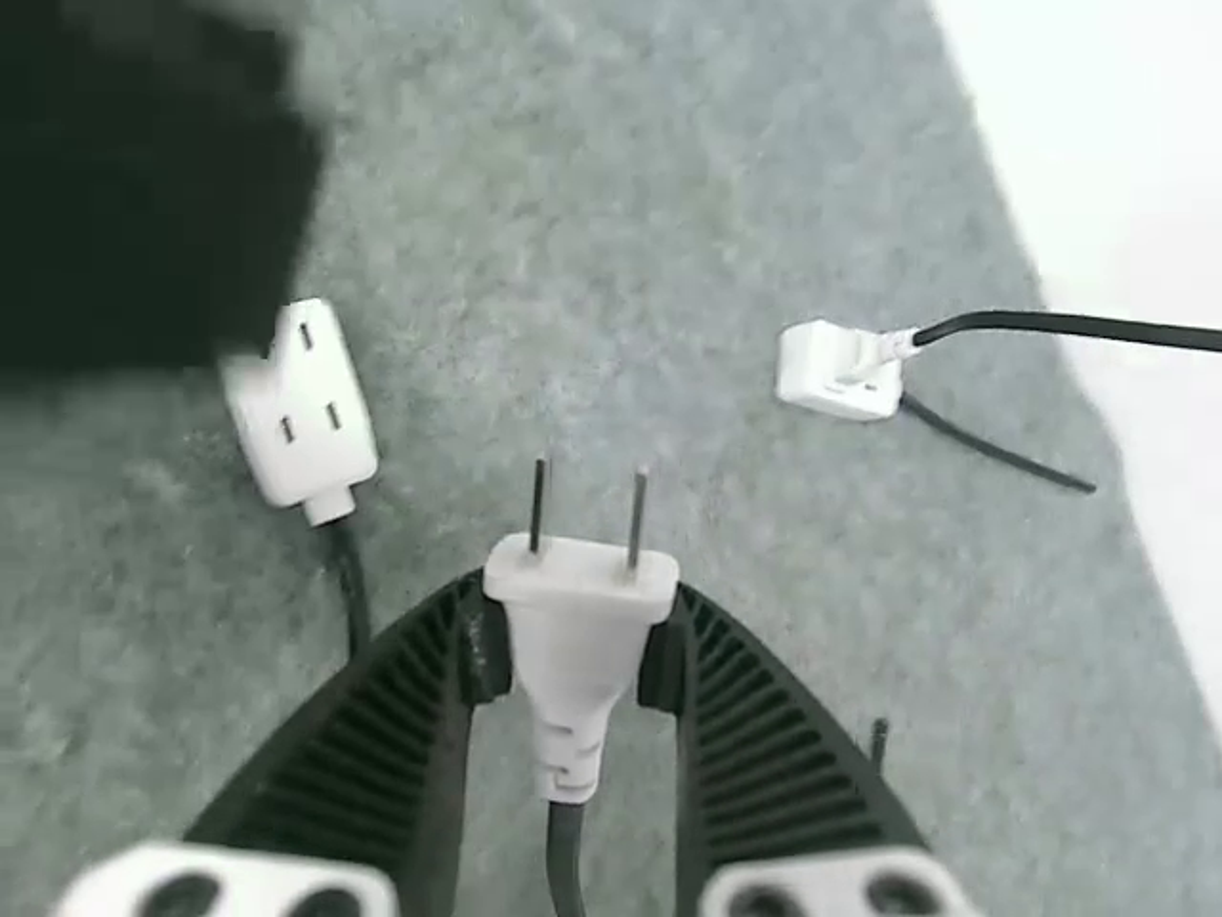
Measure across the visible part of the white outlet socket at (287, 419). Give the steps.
Real size: about 3.2 cm
Endpoints: (239, 436), (362, 395)
Size in the image = sqrt((362 - 239)^2 + (436 - 395)^2) = 130 px
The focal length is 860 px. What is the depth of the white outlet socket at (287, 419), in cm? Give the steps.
Distance from the camera = focal length * real size / size in the image = 860 * 3.2 / 130 = 21.2 cm
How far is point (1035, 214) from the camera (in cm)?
42.0
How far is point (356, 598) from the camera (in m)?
0.245
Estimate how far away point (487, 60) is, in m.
0.283
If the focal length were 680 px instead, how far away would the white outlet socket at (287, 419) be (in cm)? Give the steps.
Distance from the camera = focal length * real size / size in the image = 680 * 3.2 / 130 = 16.7 cm
